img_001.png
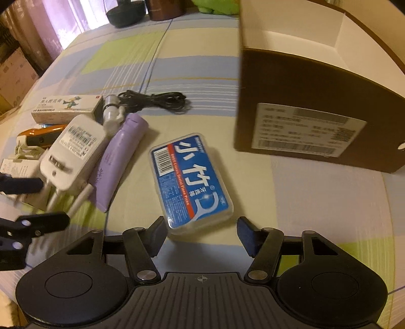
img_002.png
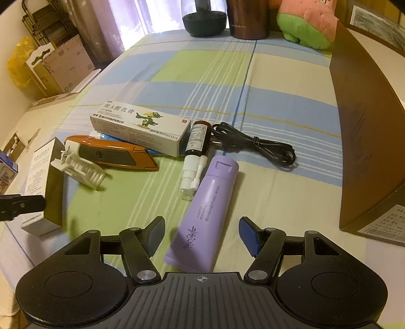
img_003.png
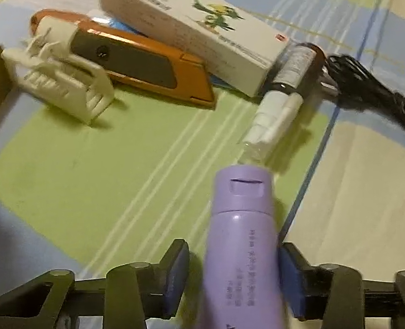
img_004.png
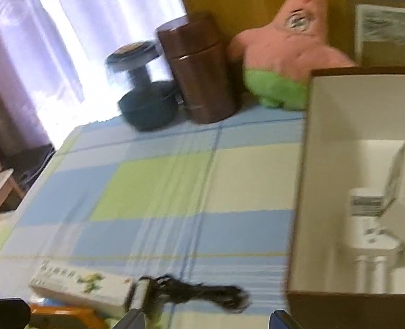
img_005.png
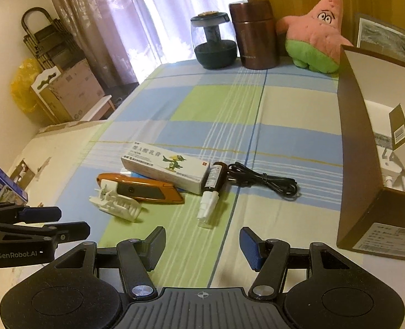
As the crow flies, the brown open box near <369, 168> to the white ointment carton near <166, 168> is twenty-four centimetres.
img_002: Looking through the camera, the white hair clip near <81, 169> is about nineteen centimetres away.
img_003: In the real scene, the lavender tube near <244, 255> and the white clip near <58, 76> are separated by fifteen centimetres, point to point.
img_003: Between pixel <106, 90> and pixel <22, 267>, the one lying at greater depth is pixel <106, 90>.
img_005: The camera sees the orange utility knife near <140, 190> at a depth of twenty-eight centimetres.
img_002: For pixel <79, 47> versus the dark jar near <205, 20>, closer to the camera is the dark jar near <205, 20>.
